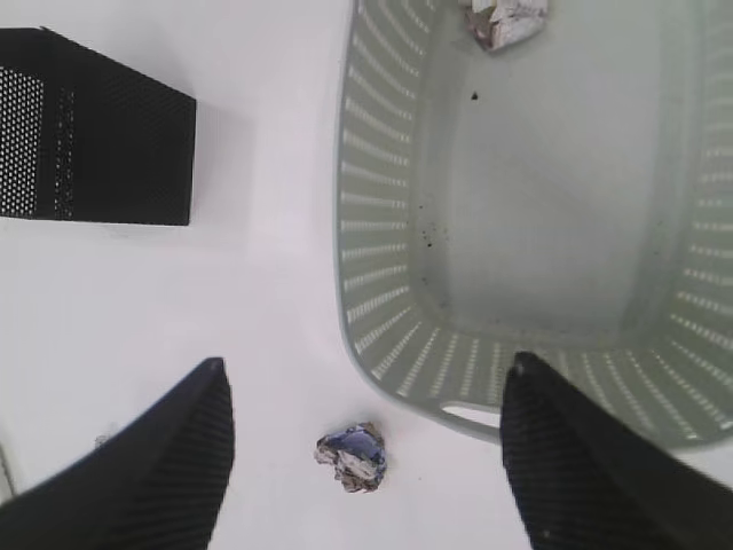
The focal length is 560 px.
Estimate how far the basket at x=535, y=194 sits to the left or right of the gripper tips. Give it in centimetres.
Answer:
Right: 8.6cm.
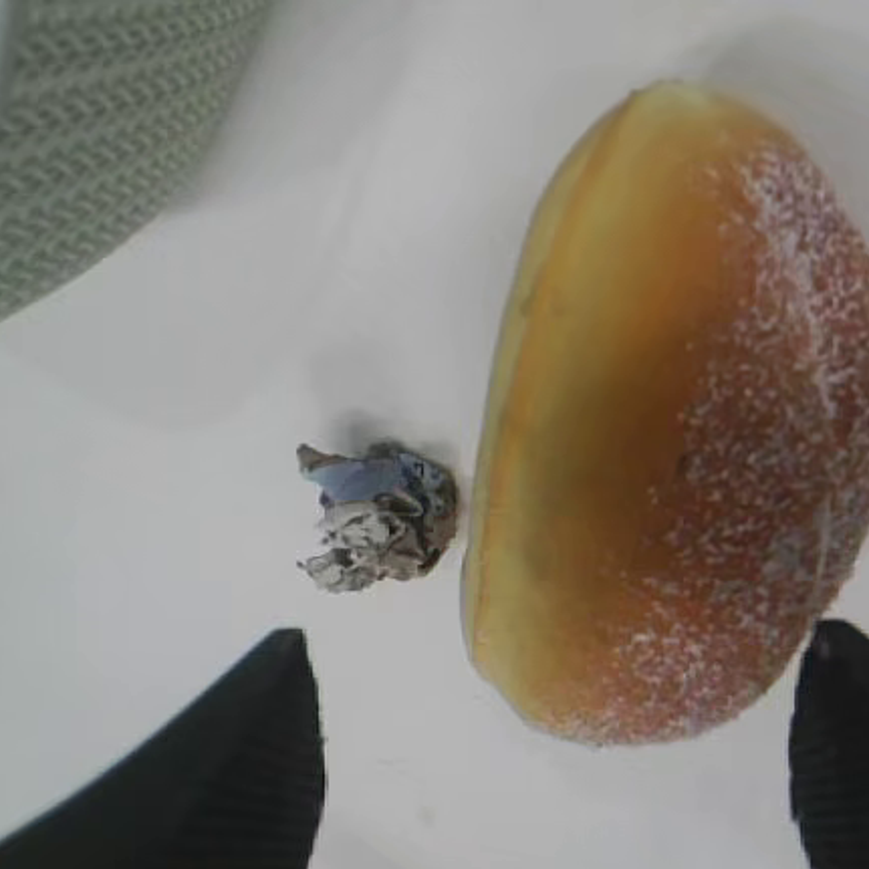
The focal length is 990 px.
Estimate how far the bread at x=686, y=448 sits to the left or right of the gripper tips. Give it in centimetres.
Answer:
Right: 1.8cm.
